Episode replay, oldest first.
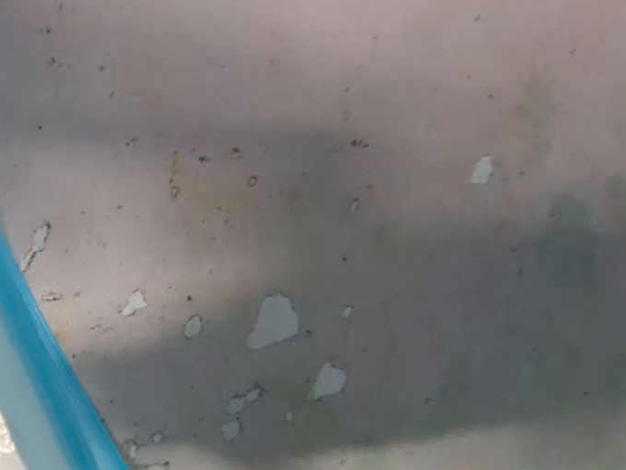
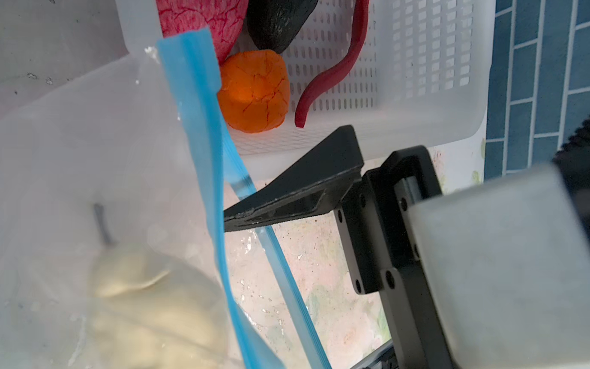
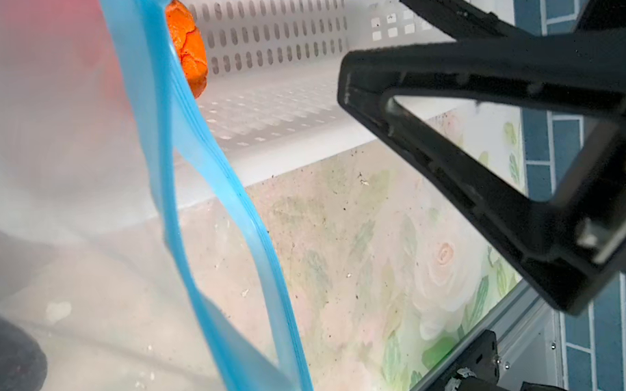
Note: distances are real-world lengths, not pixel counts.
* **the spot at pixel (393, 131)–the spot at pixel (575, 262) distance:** 51 millimeters
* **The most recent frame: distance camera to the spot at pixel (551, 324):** 753 millimeters
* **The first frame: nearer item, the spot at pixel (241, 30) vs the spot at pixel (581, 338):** the spot at pixel (241, 30)
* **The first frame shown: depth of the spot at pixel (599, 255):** 330 millimeters
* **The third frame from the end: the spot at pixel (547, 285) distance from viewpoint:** 312 millimeters
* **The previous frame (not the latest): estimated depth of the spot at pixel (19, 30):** 185 millimeters
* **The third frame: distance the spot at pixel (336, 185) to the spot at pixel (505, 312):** 369 millimeters
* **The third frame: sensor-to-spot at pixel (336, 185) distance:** 399 millimeters
